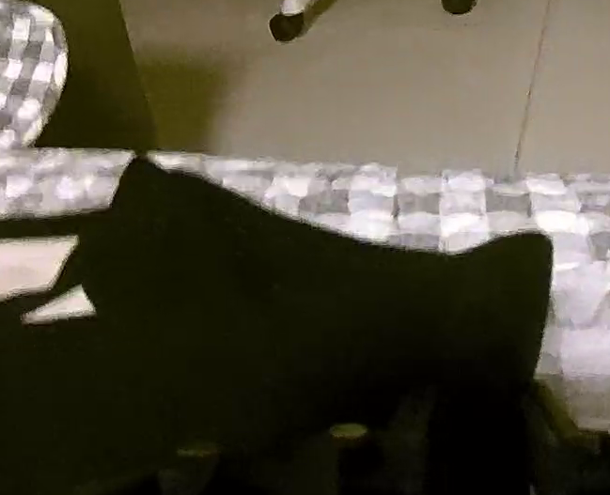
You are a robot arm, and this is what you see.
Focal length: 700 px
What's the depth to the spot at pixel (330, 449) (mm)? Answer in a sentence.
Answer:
The depth is 92mm.
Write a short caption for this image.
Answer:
Dark shape against checkered fabric
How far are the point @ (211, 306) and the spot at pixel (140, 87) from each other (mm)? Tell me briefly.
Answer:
Somewhere around 590mm.
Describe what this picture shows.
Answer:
A large dark shape, too dark to make out clearly, lies across a grey-and-white checkered surface, with a plain greyish floor beyond it.
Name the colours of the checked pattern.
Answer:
Grey and white
